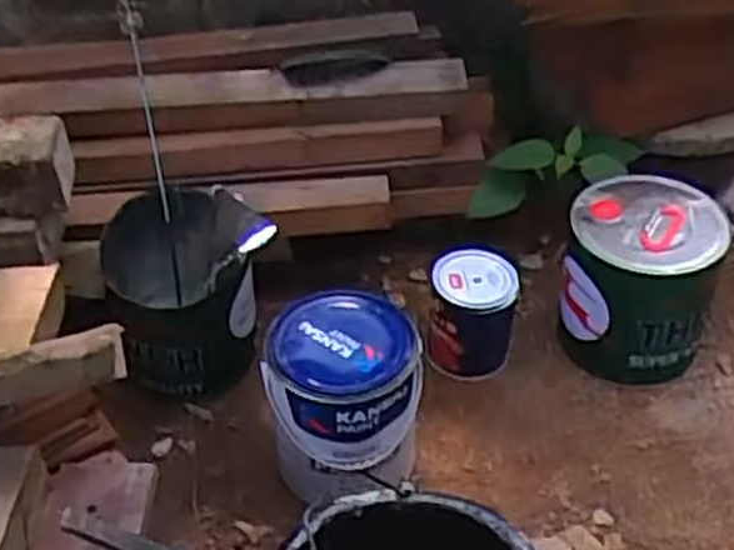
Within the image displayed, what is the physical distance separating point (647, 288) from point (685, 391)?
0.180 metres

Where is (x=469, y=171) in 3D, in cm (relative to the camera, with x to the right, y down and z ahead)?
(13.9, -14.0, 130.7)

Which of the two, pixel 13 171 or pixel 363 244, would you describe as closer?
pixel 13 171

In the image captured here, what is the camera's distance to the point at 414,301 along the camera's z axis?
4.476 ft

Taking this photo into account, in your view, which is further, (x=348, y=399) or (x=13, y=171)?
(x=13, y=171)

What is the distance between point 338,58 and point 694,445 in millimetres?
662

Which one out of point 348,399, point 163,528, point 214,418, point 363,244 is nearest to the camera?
point 348,399

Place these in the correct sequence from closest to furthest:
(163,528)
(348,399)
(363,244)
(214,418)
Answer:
(348,399) < (163,528) < (214,418) < (363,244)

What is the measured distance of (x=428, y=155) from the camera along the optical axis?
131.3 cm

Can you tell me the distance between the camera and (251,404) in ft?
3.962

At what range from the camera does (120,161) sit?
1305 mm

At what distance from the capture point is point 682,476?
1122 millimetres

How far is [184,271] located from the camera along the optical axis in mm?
1322

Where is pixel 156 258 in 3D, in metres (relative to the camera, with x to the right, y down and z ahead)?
(-0.285, -0.023, 1.303)

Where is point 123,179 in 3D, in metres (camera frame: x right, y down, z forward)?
(-0.333, -0.131, 1.310)

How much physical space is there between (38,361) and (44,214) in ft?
1.356

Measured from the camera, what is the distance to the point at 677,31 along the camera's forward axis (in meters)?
1.300

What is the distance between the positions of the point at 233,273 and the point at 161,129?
0.934 feet

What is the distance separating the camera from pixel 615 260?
1136 millimetres

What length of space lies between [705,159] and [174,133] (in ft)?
2.486

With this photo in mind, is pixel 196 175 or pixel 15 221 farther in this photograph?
pixel 196 175

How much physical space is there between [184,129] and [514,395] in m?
0.564

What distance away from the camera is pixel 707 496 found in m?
1.103
